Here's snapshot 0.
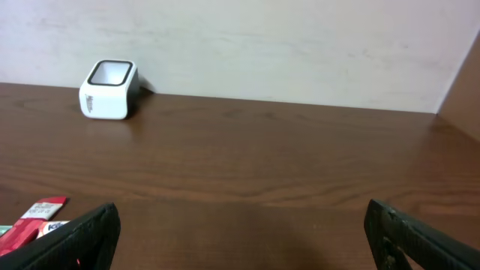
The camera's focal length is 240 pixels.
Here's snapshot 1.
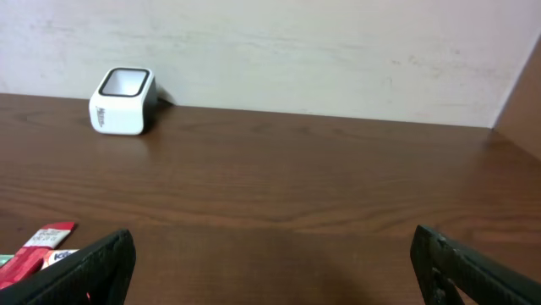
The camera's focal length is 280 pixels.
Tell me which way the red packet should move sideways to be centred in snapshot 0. Right
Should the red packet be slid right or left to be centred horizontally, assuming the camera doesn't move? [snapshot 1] Right
